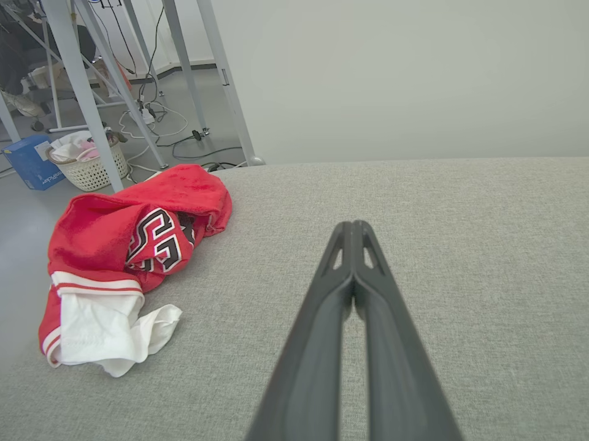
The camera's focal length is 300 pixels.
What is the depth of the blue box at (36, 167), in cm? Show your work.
Real size ≈ 21.7 cm
Edges: (22, 139), (47, 188)
Apparent size = sqrt((47 - 22)^2 + (188 - 139)^2) = 55 px
Depth = focal length * real size / apparent size = 300 * 21.7 / 55 = 118.4 cm
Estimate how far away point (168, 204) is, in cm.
28.5
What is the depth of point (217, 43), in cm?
59.8
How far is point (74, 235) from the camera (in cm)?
23.7
